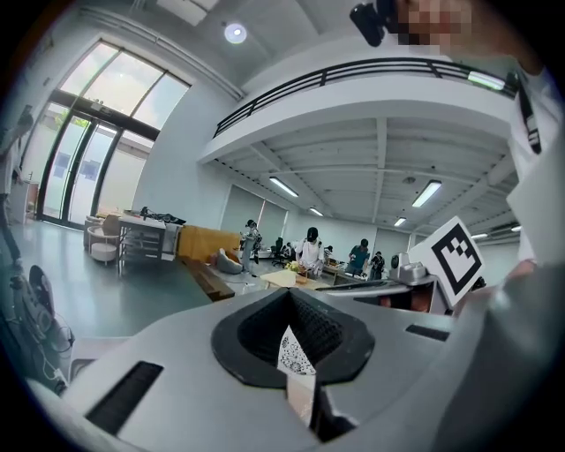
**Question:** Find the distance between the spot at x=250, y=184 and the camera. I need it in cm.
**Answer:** 421.2

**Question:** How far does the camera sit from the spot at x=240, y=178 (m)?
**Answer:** 3.855

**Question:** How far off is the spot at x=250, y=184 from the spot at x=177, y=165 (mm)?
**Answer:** 2236

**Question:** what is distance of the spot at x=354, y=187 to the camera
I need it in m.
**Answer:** 2.797

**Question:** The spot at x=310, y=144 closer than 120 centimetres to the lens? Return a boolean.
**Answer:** False

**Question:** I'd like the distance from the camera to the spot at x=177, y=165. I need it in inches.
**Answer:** 95.3

